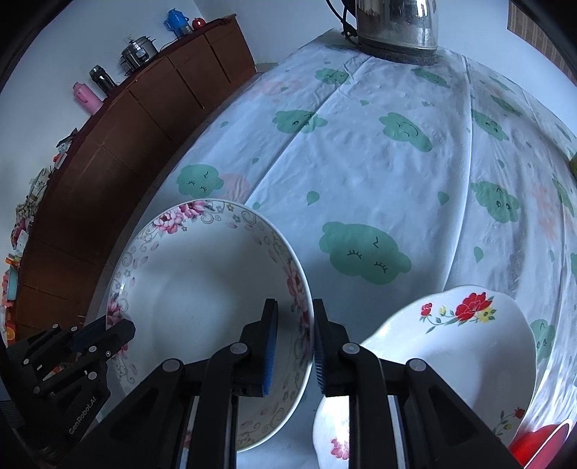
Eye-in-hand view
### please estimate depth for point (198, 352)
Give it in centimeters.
13.7 cm

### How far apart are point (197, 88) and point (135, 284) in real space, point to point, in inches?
76.7 in

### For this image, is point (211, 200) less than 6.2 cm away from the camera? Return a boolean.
False

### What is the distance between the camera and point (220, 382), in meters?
0.059 m

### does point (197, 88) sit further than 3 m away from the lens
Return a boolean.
False

